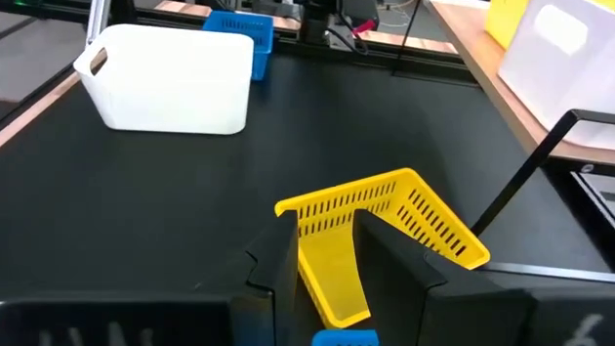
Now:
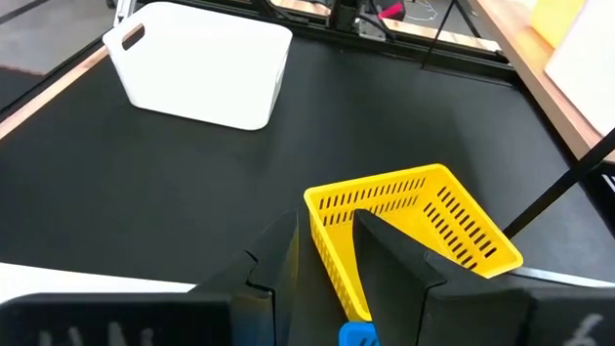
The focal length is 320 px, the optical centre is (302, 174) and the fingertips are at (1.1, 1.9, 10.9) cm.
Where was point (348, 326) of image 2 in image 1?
[322, 335]
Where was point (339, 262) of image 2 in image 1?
[311, 272]
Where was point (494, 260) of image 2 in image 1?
[464, 258]
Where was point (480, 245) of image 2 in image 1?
[451, 244]
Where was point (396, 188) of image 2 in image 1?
[368, 194]
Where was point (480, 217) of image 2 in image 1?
[449, 217]
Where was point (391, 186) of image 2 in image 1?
[363, 192]
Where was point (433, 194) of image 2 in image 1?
[405, 198]
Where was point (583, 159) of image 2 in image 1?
[533, 155]
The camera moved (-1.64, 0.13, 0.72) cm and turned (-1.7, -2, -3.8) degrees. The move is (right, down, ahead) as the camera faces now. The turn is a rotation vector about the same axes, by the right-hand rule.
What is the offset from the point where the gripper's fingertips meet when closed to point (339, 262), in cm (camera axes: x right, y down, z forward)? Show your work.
In image 1: (311, 272)
Lens distortion: small
Corrected for the turn = (311, 272) rotated by (1.7, 2, 3.8) degrees = (316, 263)
Shift in x = 316 - 339 = -23 px
Pixels from centre = 316 - 302 = 14 px
Depth = (focal length × move right - pixels from centre × move ahead) / shift = (320 × (-1.64) - 14 × 0.72) / (-23) = (-524.8 - 10.08) / (-23) = -534.88 / (-23) = 23.3 cm
Right of the camera = (x - centre x) × depth / focal length = (339 - 302) × 23.3 / 320 = 2.7 cm
Down from the camera = (y - centre y) × depth / focal length = (262 - 174) × 23.3 / 320 = 6.4 cm
Offset = (right, down, depth) - fingertips = (2.7, 6.4, 23.3) - (1.1, 1.9, 10.9) = (1.6, 4.5, 12.4) cm
If I closed now, would that point be between the fingertips? no
